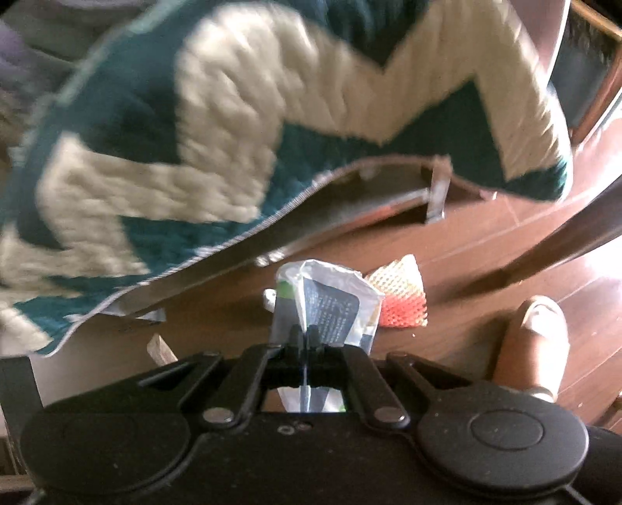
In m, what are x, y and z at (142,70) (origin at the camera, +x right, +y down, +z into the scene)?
(-0.095, -0.112, 0.119)

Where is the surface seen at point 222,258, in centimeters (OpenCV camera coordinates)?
(-12.4, -0.9, 41.1)

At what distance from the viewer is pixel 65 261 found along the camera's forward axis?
0.216m

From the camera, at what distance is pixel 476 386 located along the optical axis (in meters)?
0.061

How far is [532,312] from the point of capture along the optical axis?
0.320 metres

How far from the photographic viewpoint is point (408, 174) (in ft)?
1.140

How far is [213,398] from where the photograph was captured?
6.2 cm

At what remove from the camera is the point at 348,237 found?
464 millimetres

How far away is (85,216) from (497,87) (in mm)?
331

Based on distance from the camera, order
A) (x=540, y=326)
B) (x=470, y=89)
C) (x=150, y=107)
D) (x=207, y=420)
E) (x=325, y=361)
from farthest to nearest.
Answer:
(x=540, y=326) > (x=470, y=89) > (x=150, y=107) > (x=325, y=361) > (x=207, y=420)

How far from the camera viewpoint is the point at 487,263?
1.264 ft

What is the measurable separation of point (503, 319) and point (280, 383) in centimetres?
41.2

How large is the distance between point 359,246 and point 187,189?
0.312 meters

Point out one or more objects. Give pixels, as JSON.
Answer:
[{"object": "orange foam net", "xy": [400, 295]}]

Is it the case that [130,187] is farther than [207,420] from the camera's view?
Yes

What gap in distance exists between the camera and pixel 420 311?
0.398 meters

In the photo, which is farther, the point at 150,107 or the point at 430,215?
the point at 430,215

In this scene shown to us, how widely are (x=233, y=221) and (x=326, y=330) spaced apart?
6.47 inches
